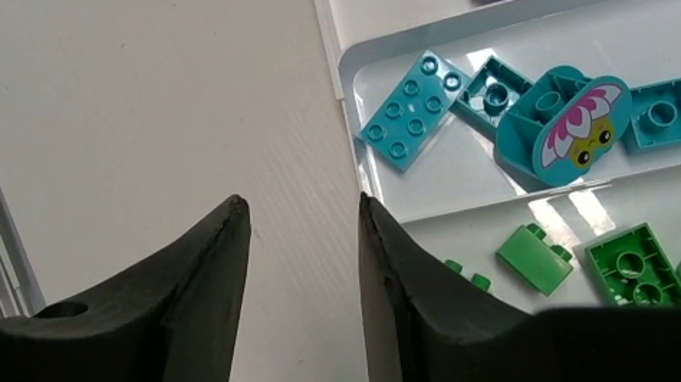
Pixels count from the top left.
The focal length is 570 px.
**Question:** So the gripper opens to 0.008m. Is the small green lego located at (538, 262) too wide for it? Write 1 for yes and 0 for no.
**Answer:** 1

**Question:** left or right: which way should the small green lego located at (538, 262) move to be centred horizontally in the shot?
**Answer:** left

